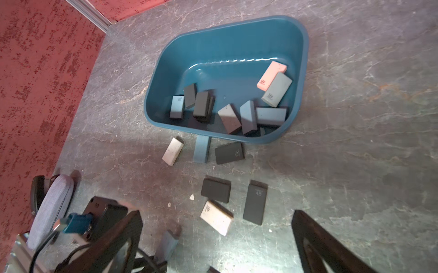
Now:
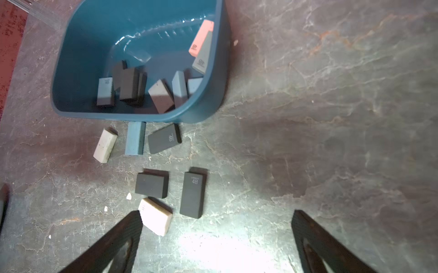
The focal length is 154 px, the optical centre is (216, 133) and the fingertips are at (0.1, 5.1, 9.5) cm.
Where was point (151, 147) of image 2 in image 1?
[217, 159]
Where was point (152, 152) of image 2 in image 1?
[217, 163]
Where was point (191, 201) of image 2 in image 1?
[255, 210]
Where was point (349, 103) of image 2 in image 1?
[406, 146]
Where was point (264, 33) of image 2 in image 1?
[325, 77]
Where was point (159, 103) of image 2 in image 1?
[228, 123]
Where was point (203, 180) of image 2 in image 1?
[265, 193]
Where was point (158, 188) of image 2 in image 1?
[223, 194]
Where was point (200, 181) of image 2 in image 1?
[264, 193]
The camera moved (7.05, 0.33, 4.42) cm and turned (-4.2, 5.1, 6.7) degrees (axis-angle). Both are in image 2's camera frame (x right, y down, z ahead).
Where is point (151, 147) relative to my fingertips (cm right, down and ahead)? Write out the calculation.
In image 1: (217, 159)
Lens distortion: small
Without the rotation = (217, 159) rotated by (4.2, -5.1, -6.7) degrees = (206, 148)
Disparity in x = 206 - 151 = 55 px
Pixels from centre = 206 - 216 = -10 px
Depth = (focal length * move right - pixels from centre * move ahead) / disparity = (154 * 7.05 - (-10) * 4.42) / 55 = (1085.7 - (-44.2)) / 55 = 1129.9 / 55 = 20.5 cm
Right of the camera: about -8.7 cm
Down from the camera: about 1.7 cm
From the fingertips = (right, down, depth) - fingertips = (-8.7, 1.7, 20.5) - (0.1, 5.1, 9.5) = (-8.8, -3.4, 11.0) cm
Would the fingertips close on that exact spot? no
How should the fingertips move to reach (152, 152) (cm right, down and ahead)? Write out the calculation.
In image 1: (217, 163)
Lens distortion: small
Without the rotation = (217, 163) rotated by (4.2, -5.1, -6.7) degrees = (206, 152)
Disparity in x = 206 - 152 = 54 px
Pixels from centre = 206 - 216 = -10 px
Depth = (focal length * move right - pixels from centre * move ahead) / disparity = (154 * 7.05 - (-10) * 4.42) / 54 = (1085.7 - (-44.2)) / 54 = 1129.9 / 54 = 20.9 cm
Right of the camera: about -8.7 cm
Down from the camera: about 2.4 cm
From the fingertips = (right, down, depth) - fingertips = (-8.7, 2.4, 20.9) - (0.1, 5.1, 9.5) = (-8.8, -2.7, 11.4) cm
Would the fingertips close on that exact spot? no
